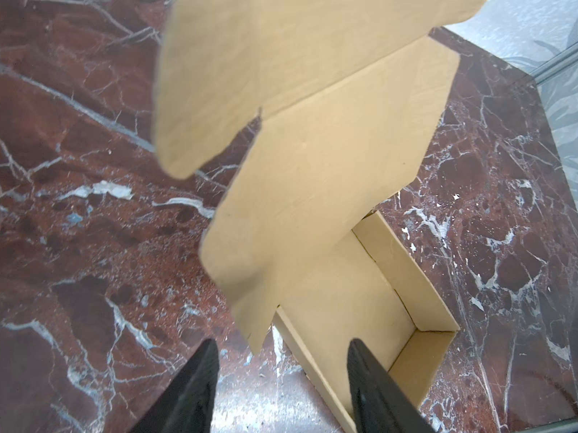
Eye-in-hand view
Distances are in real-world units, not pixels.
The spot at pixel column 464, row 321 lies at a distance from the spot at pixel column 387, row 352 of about 5.7 inches.
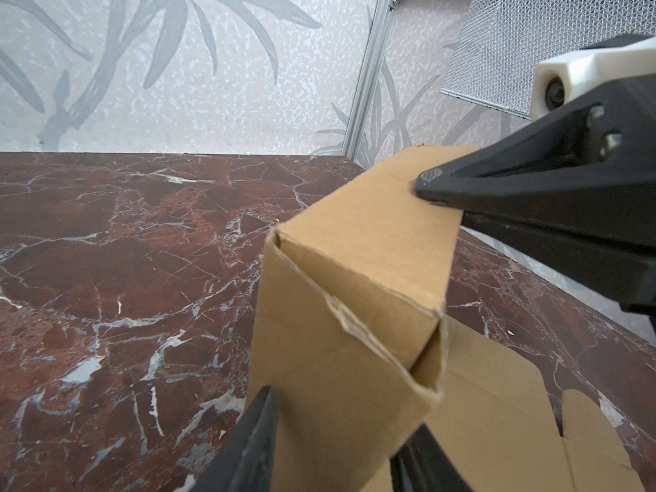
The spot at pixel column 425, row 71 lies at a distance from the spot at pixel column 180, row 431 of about 27.4 inches.
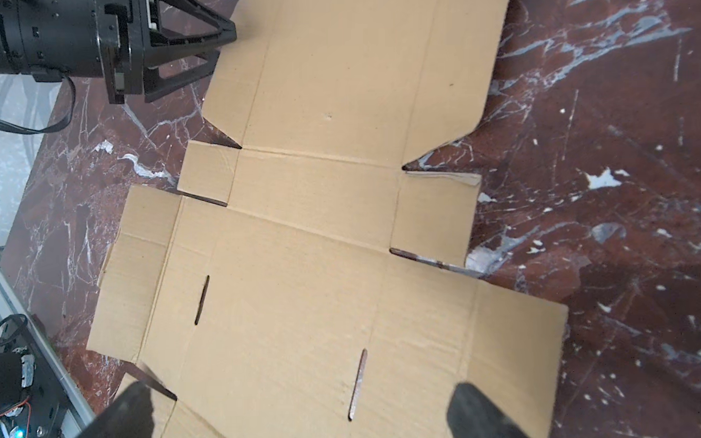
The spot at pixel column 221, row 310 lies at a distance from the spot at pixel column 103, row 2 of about 8.7 inches.
